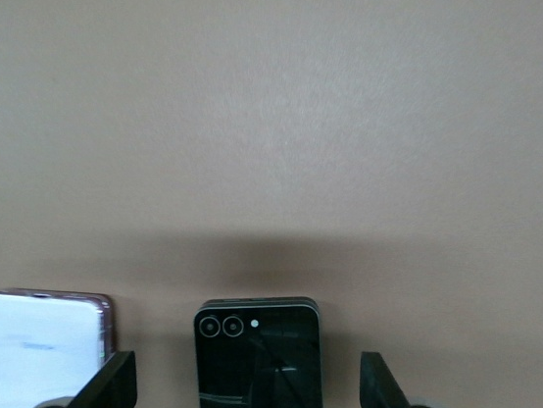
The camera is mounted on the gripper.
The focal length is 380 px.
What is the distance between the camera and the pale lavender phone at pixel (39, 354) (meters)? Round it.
Approx. 0.22 m
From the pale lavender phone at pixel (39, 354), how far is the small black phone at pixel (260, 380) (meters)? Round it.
Approx. 0.13 m
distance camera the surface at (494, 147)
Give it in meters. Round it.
Approx. 0.21 m
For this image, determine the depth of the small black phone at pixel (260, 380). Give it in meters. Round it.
Approx. 0.20 m
